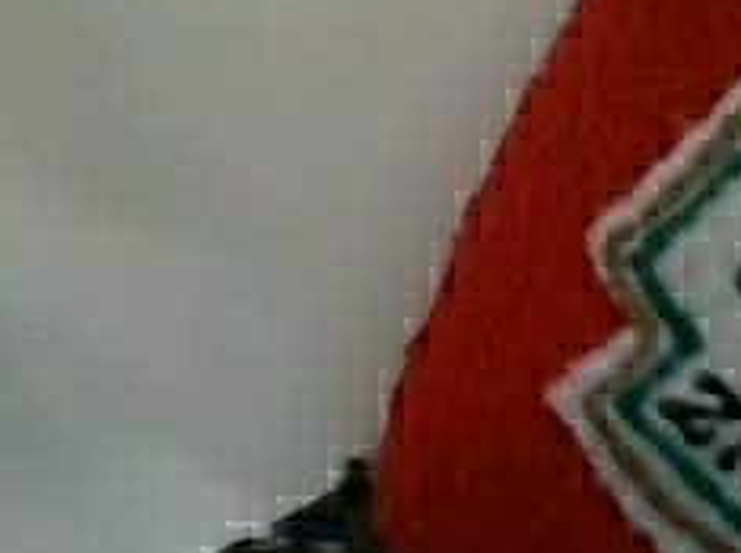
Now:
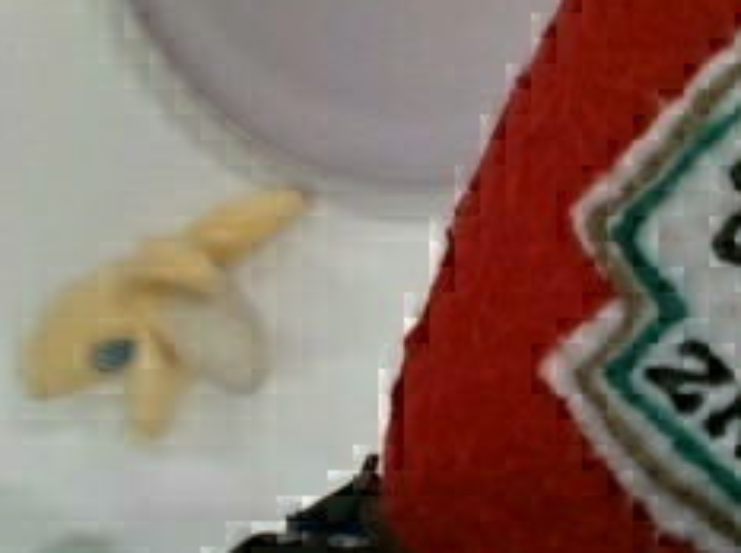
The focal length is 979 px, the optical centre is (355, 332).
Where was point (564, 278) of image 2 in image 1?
moved
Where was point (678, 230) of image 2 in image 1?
moved
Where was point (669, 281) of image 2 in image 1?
moved
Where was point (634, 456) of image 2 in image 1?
moved
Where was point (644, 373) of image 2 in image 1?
moved
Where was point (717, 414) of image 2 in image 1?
moved
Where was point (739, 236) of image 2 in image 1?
moved
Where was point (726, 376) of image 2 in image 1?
moved
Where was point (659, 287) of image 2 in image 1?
moved
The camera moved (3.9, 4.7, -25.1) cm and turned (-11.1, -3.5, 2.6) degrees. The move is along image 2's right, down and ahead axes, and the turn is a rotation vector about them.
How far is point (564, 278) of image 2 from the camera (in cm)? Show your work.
Match in image 1: it moved, so can't triangulate
Estimated depth ≈ 10.2 cm
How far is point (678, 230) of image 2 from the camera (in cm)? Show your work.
Match in image 1: it moved, so can't triangulate
Estimated depth ≈ 9.4 cm
